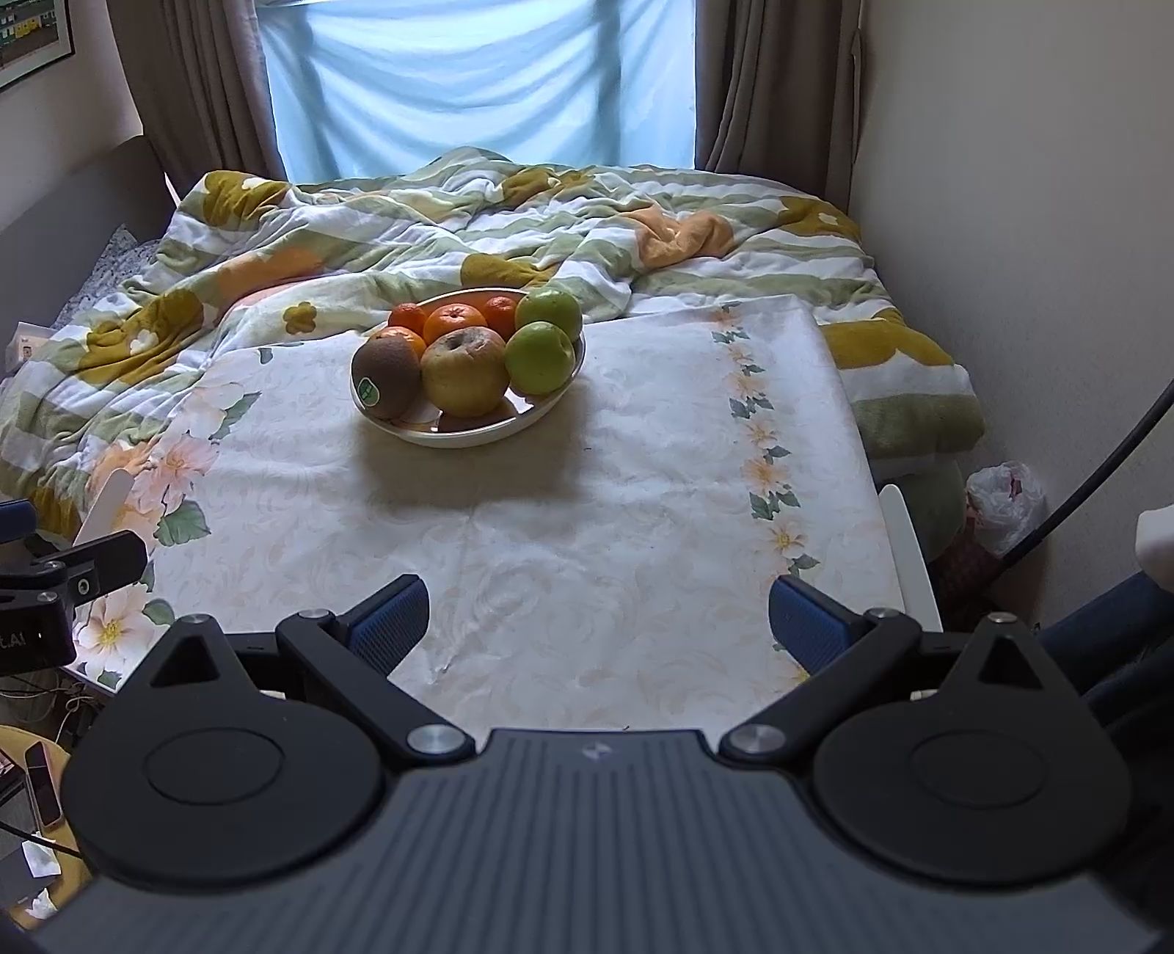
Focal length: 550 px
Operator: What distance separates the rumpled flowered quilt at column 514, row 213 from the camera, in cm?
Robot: It's about 111.8 centimeters away.
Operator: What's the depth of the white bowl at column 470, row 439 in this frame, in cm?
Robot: It's about 37.2 centimeters away.
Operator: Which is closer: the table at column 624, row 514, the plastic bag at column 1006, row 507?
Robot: The table, I think.
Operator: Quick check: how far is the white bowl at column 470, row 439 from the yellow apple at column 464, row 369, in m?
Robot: It comes to 0.050 meters.
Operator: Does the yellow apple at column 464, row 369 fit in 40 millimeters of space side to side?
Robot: No
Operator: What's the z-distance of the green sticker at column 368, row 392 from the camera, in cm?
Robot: About 36.7 centimeters.
